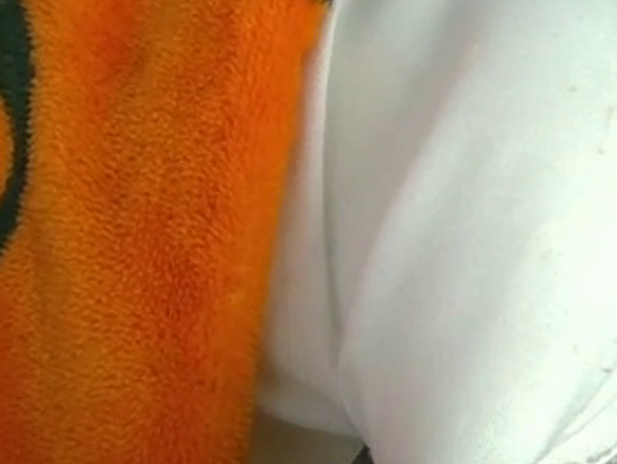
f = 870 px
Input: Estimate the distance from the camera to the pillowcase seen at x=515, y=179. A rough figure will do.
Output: 14 cm
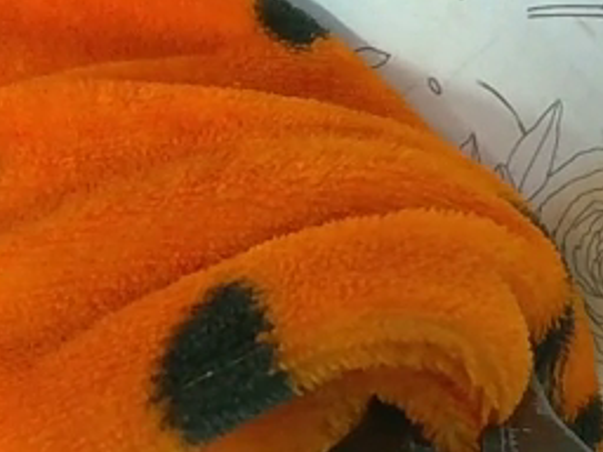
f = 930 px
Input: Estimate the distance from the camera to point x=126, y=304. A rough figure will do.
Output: 13 cm
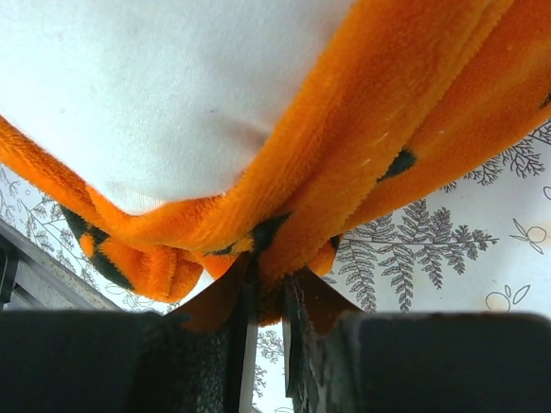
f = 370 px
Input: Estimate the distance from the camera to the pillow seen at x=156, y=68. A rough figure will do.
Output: 10 cm
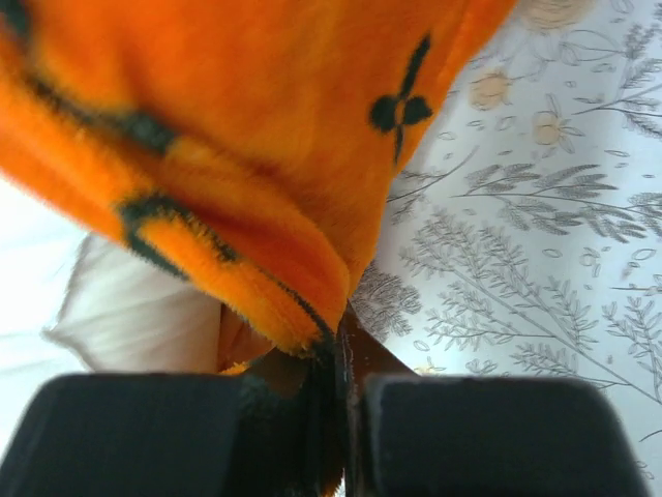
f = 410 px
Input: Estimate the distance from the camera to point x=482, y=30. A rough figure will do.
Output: 21 cm
